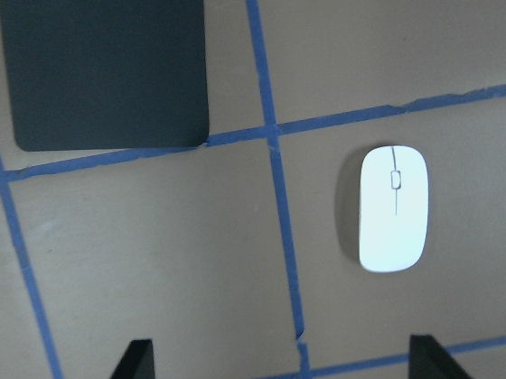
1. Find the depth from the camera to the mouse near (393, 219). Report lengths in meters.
about 0.358 meters
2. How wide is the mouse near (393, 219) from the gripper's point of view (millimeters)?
about 58 millimeters
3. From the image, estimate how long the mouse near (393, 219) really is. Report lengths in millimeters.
about 114 millimeters
